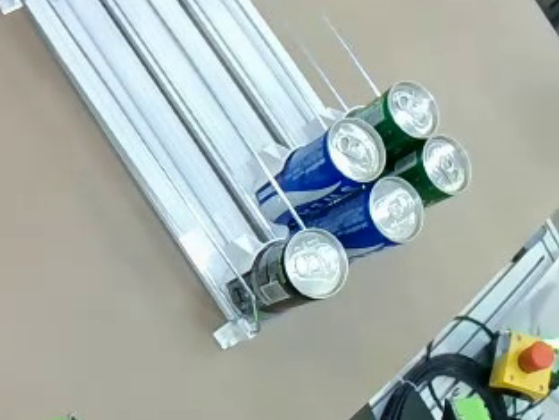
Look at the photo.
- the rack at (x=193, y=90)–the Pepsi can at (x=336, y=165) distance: 0.19 m
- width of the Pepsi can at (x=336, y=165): 0.05 m
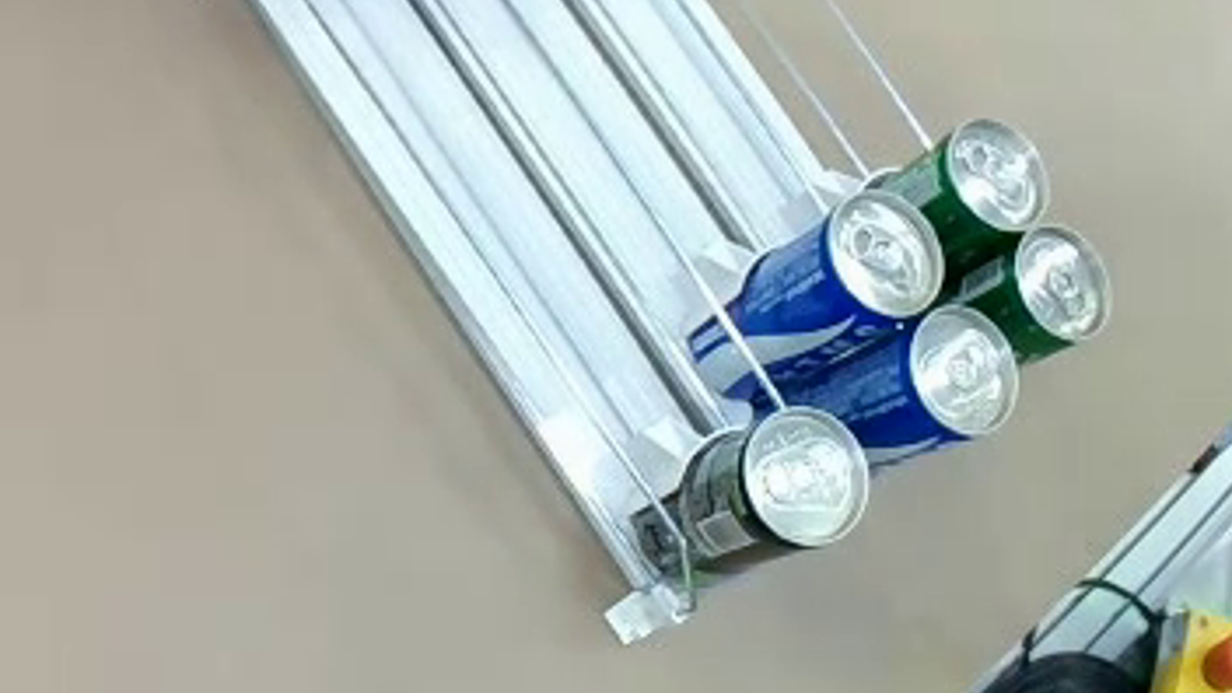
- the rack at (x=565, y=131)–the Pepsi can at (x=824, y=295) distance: 0.18 m
